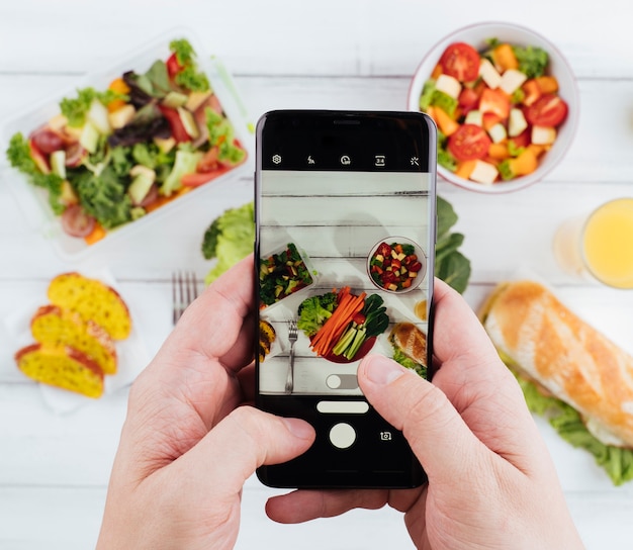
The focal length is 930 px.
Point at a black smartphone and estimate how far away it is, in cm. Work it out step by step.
Position in the image: (343, 283)
Opposite edges: (337, 486), (346, 113)
Span in the image = √((346 - 337)² + (486 - 113)²) = 373 px
Real span ≈ 14.8 cm
Distance = focal length × real span / span in the image = 930 × 14.8 / 373 = 36.9 cm
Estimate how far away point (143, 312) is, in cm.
49.2
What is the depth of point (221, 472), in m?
0.329
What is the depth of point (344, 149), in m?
0.368
